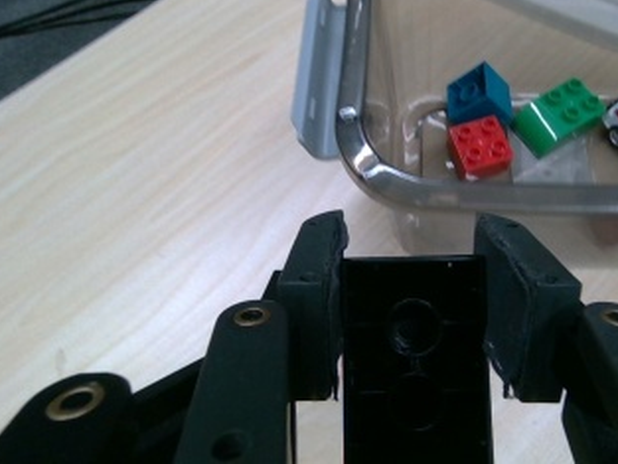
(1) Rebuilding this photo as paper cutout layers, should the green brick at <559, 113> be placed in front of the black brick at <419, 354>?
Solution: no
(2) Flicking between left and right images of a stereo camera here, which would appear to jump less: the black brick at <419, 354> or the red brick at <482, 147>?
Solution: the red brick
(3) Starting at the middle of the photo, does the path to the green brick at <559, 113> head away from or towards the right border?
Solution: towards
